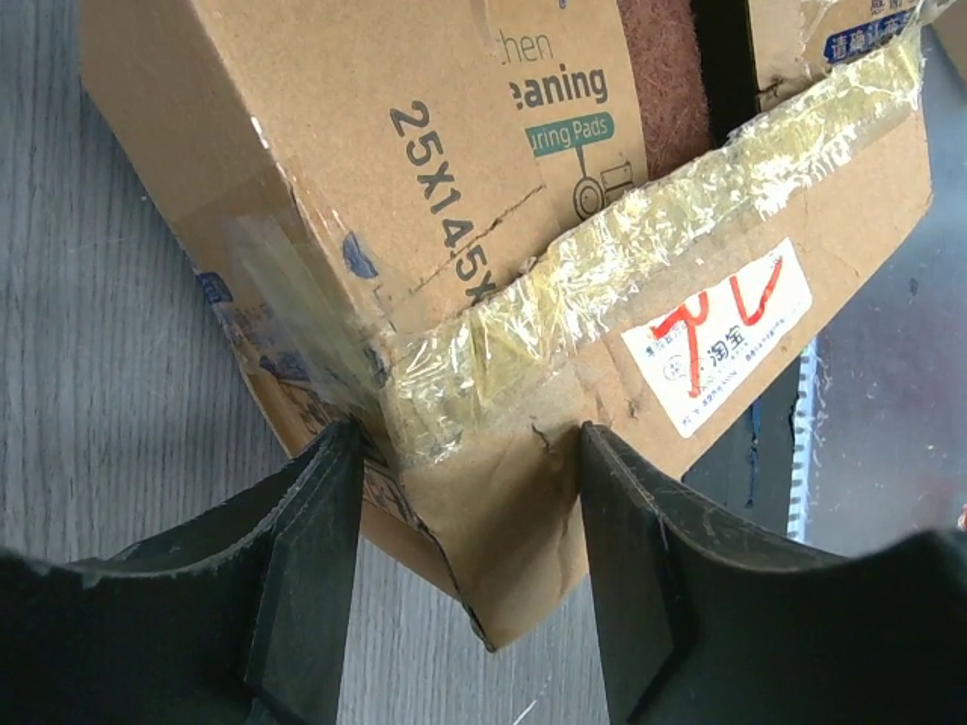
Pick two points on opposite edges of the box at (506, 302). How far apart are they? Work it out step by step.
Actual span ≈ 12.8 cm
Edges: (506, 68), (506, 644)
Span in pixels = 644 − 68 = 576 px
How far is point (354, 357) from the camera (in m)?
0.111
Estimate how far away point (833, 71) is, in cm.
19.1
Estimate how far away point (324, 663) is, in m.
0.105
